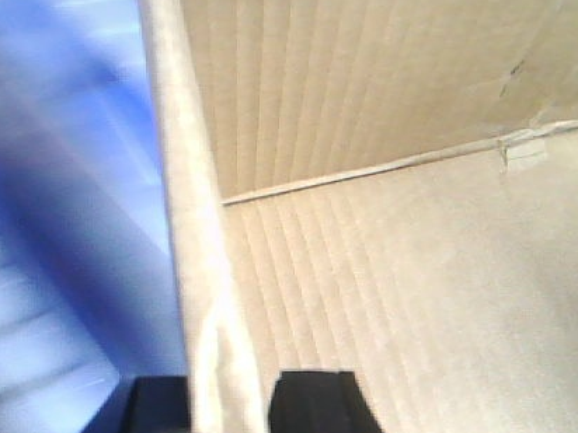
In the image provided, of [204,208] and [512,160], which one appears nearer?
[204,208]

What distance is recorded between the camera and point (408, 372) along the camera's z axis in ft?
0.96

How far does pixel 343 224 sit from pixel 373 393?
76 millimetres

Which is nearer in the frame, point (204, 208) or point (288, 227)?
point (204, 208)

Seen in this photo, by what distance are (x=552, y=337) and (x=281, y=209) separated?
127mm

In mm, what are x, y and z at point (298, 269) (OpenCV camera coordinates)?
(4, 24, 309)

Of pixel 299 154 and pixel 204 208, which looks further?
pixel 299 154

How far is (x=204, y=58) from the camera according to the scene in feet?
0.75

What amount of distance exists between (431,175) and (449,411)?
10.8cm

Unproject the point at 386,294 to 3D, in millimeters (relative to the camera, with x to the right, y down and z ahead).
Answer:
(42, 34, 307)

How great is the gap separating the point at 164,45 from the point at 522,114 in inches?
9.90

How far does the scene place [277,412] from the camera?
0.297 feet

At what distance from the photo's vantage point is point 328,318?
0.978 feet

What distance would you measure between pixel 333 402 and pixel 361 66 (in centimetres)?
19.0

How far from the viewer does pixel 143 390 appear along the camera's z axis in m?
0.09

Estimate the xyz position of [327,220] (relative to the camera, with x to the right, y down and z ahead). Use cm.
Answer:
(1.7, 0.2, 31.9)

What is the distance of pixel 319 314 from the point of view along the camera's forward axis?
29.9cm

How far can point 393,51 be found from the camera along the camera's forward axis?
26.2 centimetres

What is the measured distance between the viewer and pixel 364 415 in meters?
0.09

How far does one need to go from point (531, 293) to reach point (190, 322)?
25.5cm

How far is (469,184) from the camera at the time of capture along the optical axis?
33.6cm
